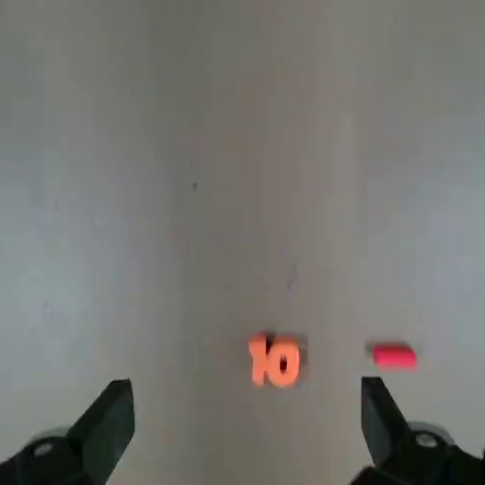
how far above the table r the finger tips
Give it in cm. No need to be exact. 14 centimetres
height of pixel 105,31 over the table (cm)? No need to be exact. 0 centimetres
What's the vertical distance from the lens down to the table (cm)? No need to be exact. 28 centimetres
